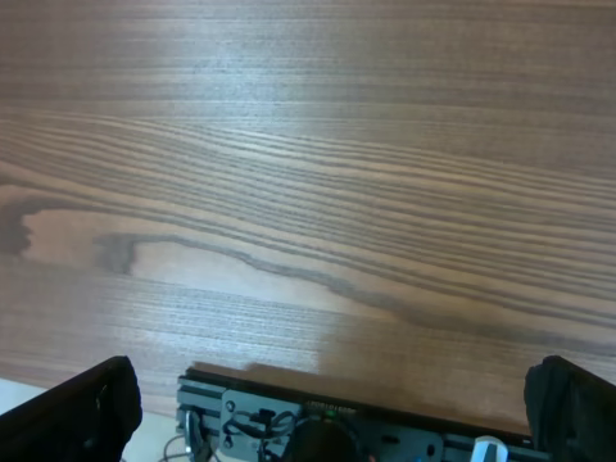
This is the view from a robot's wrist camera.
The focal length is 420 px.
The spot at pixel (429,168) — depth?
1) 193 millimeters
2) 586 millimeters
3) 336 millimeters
3

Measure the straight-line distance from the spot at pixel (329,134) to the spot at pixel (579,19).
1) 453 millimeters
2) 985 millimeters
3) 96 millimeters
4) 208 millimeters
4

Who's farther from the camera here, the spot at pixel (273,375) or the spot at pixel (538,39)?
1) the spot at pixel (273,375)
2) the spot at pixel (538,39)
1

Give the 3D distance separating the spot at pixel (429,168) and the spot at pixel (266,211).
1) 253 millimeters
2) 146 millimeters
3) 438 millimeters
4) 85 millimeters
2

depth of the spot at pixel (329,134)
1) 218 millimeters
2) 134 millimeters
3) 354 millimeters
3

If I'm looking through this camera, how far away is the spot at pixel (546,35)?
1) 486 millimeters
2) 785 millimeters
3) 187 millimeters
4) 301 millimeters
4

